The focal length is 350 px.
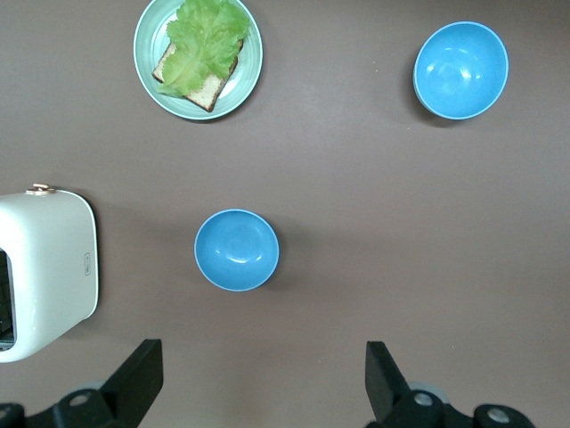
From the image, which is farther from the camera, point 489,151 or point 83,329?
point 83,329

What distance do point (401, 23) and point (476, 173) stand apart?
0.265m

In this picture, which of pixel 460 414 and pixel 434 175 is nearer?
pixel 460 414

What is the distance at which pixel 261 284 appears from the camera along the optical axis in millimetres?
610

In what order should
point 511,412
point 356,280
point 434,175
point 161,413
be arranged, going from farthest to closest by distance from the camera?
1. point 161,413
2. point 356,280
3. point 434,175
4. point 511,412

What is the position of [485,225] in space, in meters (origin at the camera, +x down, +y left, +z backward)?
(0.012, -0.333, -0.577)

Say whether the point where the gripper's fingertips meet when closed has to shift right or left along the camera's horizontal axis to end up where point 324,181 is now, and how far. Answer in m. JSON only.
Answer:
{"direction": "right", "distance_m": 0.071}

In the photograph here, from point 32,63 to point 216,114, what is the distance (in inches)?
12.38

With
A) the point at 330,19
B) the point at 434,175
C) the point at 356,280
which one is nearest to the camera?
the point at 330,19

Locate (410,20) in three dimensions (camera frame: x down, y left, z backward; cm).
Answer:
(-30.3, -18.7, -52.4)

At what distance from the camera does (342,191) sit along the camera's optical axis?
1.886 ft

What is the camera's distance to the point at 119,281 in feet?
2.028

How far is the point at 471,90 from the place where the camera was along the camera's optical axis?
0.528 metres

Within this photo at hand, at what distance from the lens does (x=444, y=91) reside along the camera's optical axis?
53.7cm

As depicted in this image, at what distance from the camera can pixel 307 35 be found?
1.748 ft

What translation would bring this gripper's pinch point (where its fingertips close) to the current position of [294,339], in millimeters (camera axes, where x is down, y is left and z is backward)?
(158, -22, -462)

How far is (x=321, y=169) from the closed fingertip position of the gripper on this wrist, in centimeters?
43.4

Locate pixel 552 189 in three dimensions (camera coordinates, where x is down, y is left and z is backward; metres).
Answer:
(-0.047, -0.435, -0.562)

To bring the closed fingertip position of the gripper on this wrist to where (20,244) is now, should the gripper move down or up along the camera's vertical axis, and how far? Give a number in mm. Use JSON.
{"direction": "up", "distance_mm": 27}

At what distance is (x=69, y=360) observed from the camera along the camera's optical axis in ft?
2.135

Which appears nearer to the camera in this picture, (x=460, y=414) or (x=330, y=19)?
(x=460, y=414)

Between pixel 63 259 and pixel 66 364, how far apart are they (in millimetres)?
272

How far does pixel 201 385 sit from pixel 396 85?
0.633 m

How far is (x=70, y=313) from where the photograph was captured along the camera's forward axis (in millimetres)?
544

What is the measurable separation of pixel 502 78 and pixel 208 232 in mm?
501

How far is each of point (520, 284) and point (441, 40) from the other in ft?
1.399

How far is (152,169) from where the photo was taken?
0.579 metres
